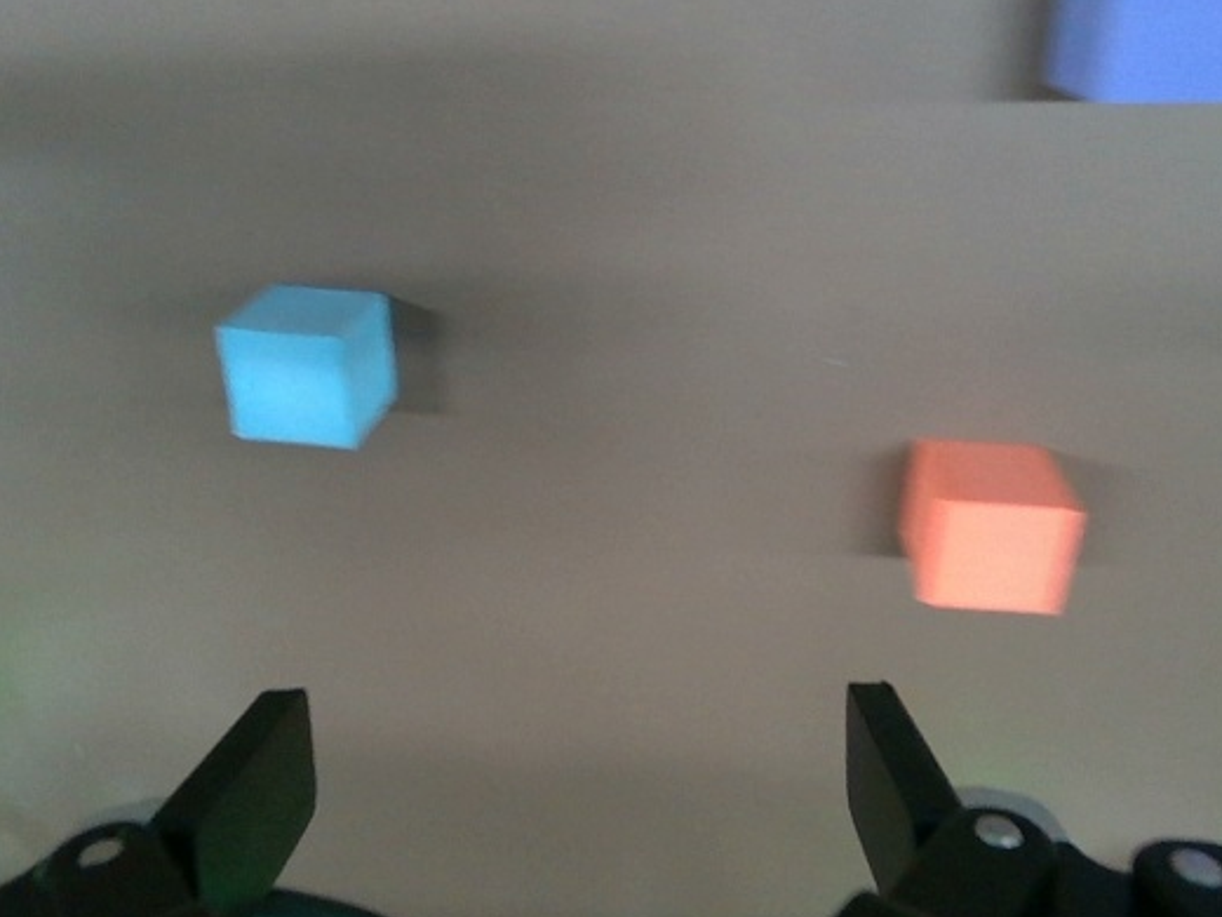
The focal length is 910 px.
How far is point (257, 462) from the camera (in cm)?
52.5
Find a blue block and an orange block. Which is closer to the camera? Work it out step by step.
Blue block: pixel (1169, 15), depth ≈ 32.2 cm
Orange block: pixel (992, 518), depth ≈ 42.2 cm
Depths: 32.2 < 42.2
Answer: blue block
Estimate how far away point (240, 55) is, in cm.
42.7
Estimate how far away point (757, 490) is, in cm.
49.6
